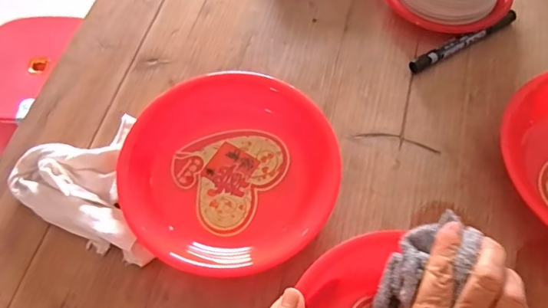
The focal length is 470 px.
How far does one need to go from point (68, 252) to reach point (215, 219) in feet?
0.440

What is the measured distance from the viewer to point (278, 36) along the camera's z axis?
527 mm

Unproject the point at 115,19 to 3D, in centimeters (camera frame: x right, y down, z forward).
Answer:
(-18.3, -15.5, 54.7)

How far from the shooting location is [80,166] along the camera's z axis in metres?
0.441

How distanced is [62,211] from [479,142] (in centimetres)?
39.2

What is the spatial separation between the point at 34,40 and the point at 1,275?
793 millimetres

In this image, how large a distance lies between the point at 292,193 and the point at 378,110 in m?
0.130

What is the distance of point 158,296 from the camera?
405mm

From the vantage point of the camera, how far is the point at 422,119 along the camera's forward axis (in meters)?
0.473

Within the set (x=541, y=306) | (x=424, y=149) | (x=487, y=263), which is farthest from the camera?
(x=424, y=149)

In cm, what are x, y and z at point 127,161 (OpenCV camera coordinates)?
(-13.0, 0.6, 41.9)

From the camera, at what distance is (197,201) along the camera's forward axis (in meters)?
0.432

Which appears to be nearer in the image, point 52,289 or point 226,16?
point 52,289

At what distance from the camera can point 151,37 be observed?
53.2cm

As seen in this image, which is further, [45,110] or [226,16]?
[226,16]

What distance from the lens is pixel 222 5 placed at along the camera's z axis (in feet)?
1.805

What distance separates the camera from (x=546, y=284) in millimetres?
396

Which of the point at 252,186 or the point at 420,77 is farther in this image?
the point at 420,77

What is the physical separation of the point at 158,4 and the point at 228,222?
0.288m

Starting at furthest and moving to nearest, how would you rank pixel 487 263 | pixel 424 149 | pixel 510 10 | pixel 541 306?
pixel 510 10, pixel 424 149, pixel 541 306, pixel 487 263

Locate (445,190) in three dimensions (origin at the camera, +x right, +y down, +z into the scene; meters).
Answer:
(0.159, 0.034, 0.438)

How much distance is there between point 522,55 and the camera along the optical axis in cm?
50.7
